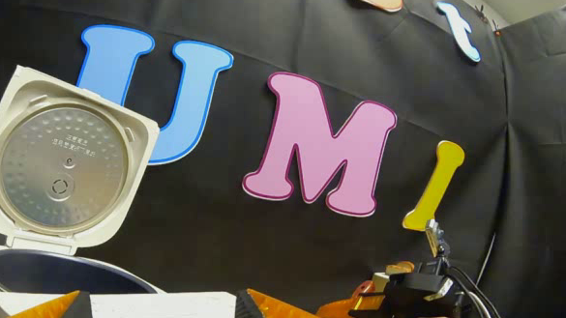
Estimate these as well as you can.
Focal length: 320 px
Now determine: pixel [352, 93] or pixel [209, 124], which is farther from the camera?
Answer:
pixel [352, 93]
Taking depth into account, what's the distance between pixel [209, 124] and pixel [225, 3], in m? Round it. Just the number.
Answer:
0.34
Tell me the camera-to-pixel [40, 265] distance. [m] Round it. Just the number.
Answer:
0.27
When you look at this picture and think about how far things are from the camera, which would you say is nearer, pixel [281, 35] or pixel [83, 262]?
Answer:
pixel [83, 262]
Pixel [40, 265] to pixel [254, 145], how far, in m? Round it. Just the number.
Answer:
0.48
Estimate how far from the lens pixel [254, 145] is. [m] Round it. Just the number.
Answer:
0.65
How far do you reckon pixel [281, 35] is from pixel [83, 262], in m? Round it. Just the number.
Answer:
0.66
